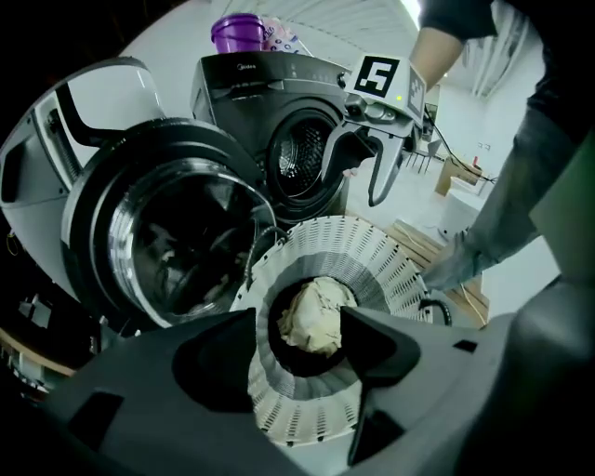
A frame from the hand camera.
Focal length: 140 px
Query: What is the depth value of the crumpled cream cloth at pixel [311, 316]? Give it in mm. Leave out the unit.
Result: 406
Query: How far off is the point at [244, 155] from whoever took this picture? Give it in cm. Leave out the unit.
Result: 27.5
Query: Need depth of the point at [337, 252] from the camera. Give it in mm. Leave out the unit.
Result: 453
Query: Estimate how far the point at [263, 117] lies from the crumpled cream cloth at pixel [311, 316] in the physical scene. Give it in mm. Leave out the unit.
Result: 596
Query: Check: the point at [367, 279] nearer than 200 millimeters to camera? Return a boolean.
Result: false
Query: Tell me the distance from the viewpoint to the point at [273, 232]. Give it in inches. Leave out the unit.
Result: 11.4
